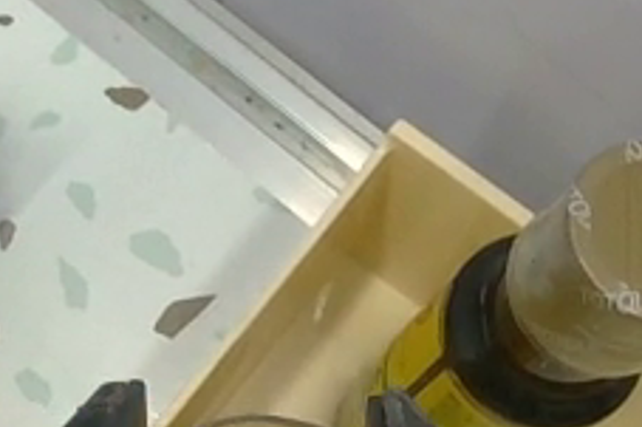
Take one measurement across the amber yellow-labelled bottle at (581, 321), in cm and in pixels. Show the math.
True size: about 2.9 cm
Endpoints: (509, 239), (636, 384)
Size in pixels = sqrt((636 - 509)^2 + (384 - 239)^2) = 193 px
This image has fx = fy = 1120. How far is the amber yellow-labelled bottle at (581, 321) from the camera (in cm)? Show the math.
Depth = focal length * true size / size in pixels = 1120 * 2.9 / 193 = 16.8 cm
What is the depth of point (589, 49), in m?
0.276
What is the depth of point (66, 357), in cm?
29.8
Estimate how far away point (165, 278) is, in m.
0.307
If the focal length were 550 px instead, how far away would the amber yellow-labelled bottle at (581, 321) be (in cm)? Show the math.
Depth = focal length * true size / size in pixels = 550 * 2.9 / 193 = 8.3 cm
